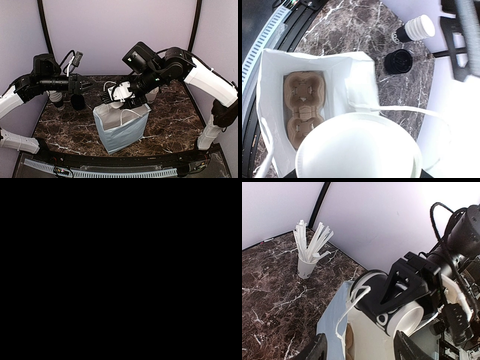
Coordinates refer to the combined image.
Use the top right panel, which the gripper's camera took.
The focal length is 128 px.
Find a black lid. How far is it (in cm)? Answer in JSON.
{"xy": [398, 61], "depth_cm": 43.9}
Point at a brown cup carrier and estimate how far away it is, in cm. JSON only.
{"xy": [303, 105], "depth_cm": 29.5}
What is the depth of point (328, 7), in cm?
38.1
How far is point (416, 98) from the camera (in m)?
0.610
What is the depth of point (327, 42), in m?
0.384
